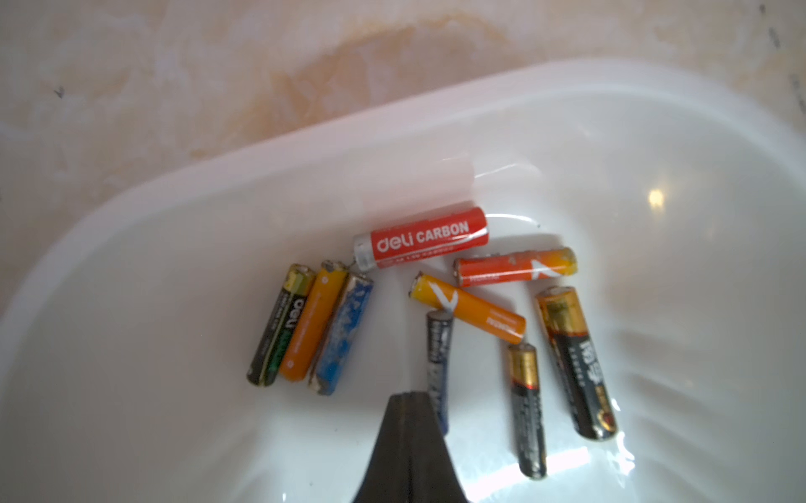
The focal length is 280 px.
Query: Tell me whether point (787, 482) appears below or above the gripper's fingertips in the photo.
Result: below
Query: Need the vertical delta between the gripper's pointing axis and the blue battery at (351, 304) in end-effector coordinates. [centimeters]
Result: 2.4 up
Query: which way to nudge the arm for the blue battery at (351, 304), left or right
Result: left
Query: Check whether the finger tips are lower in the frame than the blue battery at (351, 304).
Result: yes
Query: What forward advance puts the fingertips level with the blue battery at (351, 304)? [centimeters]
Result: 2.1
